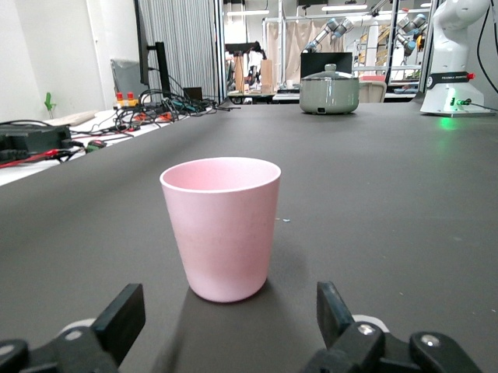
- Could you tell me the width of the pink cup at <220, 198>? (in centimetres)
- about 6.2 centimetres
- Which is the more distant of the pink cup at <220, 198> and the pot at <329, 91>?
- the pot
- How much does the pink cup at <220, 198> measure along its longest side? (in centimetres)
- about 10.1 centimetres
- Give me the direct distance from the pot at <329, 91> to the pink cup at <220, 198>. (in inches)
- about 44.6 inches
